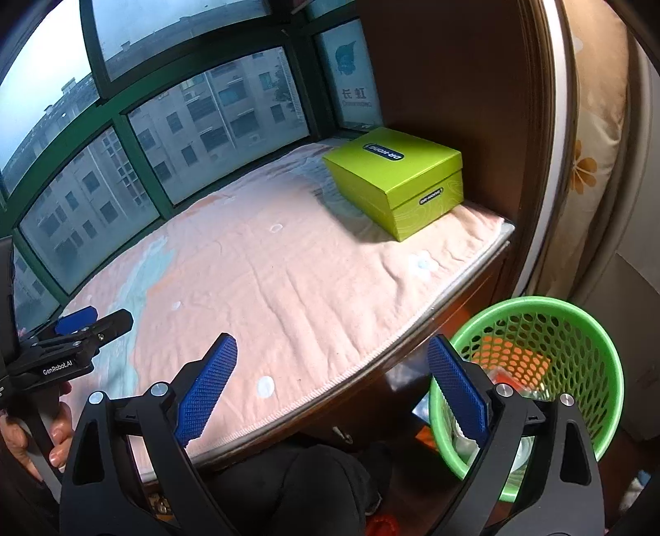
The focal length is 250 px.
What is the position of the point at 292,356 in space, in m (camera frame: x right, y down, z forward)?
(-0.043, 0.098, 0.263)

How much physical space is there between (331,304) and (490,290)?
12.13 inches

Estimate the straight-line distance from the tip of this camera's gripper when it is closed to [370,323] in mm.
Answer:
147

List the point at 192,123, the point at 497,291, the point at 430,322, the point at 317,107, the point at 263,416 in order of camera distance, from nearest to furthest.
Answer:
1. the point at 263,416
2. the point at 430,322
3. the point at 497,291
4. the point at 192,123
5. the point at 317,107

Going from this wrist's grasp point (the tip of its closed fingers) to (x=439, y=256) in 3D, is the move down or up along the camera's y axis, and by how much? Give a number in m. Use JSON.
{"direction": "up", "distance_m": 0.050}

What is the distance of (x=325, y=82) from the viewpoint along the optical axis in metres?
0.720

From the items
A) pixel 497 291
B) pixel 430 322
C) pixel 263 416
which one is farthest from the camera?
pixel 497 291

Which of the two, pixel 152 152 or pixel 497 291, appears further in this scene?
pixel 152 152

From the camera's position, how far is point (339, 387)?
23.8cm

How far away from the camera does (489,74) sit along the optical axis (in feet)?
0.672

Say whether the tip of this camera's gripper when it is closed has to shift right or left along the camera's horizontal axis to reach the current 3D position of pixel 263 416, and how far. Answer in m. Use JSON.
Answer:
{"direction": "left", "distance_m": 0.071}

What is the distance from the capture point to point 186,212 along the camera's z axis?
68.3 centimetres

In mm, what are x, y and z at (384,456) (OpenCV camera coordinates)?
(148, 535, 558)

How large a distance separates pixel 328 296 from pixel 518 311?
0.267 meters

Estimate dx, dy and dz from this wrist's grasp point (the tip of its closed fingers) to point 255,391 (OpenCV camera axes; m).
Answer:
(-0.084, 0.098, 0.113)

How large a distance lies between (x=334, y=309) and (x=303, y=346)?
0.186ft

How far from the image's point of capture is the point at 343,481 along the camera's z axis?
0.265m

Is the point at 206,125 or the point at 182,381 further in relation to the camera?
the point at 206,125

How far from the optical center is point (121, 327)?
0.469 feet

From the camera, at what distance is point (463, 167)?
34.6 centimetres

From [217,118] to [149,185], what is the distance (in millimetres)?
306

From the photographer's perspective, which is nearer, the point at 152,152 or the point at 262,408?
the point at 262,408

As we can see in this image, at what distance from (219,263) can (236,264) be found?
0.045 metres

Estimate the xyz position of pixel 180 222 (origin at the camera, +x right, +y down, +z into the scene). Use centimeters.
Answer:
(-44.4, -12.8, 64.4)

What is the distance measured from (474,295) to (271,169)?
64.6 cm

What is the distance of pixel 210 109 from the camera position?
630mm

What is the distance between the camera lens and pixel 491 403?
2.42 inches
